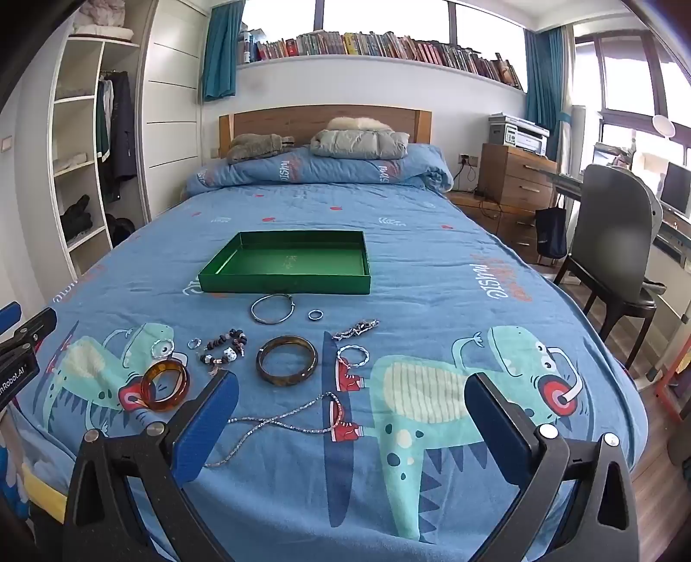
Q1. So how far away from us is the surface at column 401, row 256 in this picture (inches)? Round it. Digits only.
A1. 23

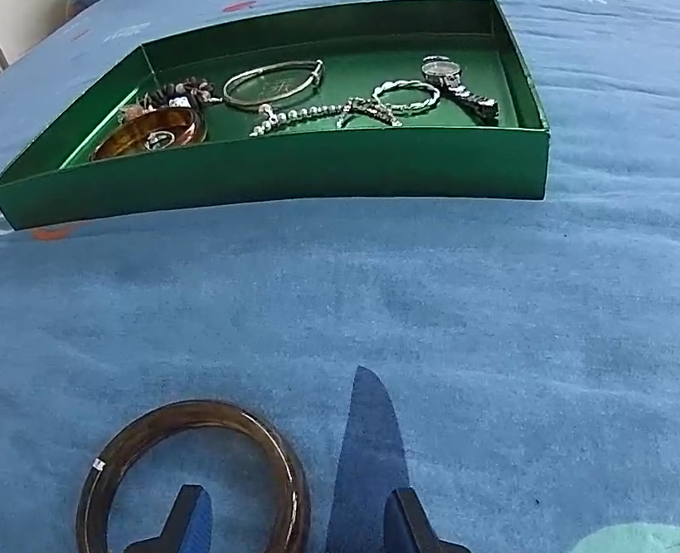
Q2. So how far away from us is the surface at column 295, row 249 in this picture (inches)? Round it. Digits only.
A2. 8

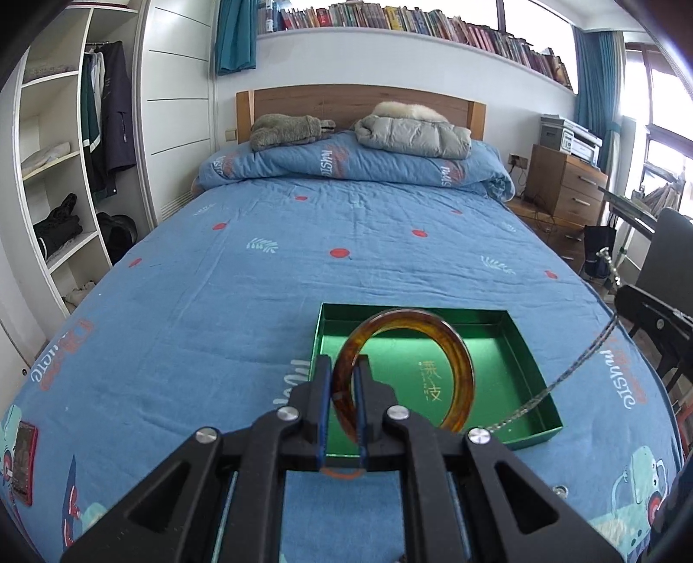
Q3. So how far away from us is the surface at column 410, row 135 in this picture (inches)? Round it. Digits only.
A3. 40

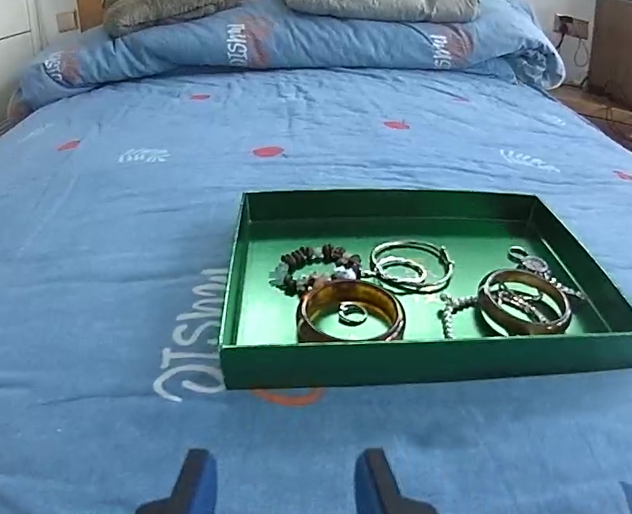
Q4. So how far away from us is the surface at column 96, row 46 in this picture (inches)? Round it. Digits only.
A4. 46

